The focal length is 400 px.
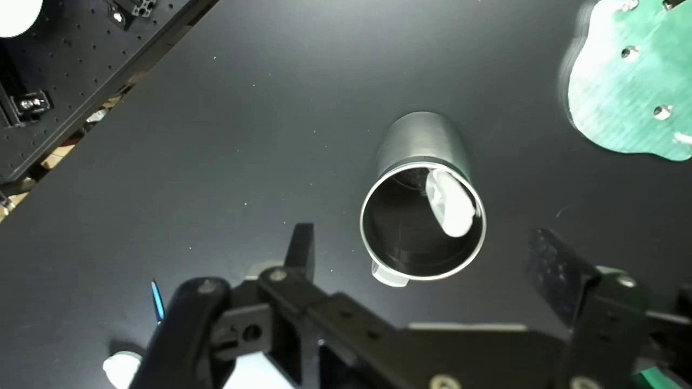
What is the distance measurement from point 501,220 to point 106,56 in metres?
0.549

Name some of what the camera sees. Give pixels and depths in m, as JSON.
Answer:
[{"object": "green plate", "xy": [632, 81], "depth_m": 0.406}]

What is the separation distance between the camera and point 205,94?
50.9cm

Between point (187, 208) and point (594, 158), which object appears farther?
point (187, 208)

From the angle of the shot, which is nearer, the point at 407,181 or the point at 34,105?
the point at 407,181

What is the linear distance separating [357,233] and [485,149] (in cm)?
19.4

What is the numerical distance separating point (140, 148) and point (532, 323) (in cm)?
58.6

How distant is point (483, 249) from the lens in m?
0.511

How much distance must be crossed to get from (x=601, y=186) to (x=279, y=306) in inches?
18.83

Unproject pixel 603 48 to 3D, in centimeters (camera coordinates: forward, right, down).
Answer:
(40.2, 25.8, -15.0)

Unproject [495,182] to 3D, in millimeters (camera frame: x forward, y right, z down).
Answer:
(482, 179, -17)

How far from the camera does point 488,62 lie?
441 millimetres

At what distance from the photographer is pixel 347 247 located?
544mm

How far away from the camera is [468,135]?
470 millimetres

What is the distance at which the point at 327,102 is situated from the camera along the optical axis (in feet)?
1.594

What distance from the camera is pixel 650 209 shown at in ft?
1.514

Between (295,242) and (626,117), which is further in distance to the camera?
(626,117)

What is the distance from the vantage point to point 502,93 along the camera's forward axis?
1.473 feet
